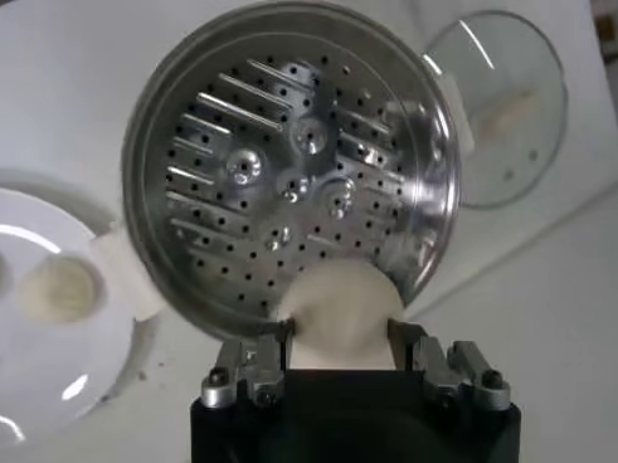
Could you estimate how far pixel (x=522, y=204) is from the camera? Round it. Write numbers in words. -> Sixty-eight centimetres
distance from pixel (x=150, y=120) to the baozi at (x=339, y=315)? Round it. Write numbers in words. -> Twenty-four centimetres
Order the baozi at (x=339, y=315) and pixel (x=150, y=120) by distance to the camera: which is closest? -> The baozi at (x=339, y=315)
Camera distance of pixel (x=346, y=140)? Round it. Write numbers in words. -> Forty-two centimetres
Estimate the distance between the camera and pixel (x=589, y=157). Round it. Write numbers in words. -> Sixty-nine centimetres
Looking at this photo, what's the depth of pixel (x=390, y=220)? Round it. Write numbers in words. -> Forty-five centimetres
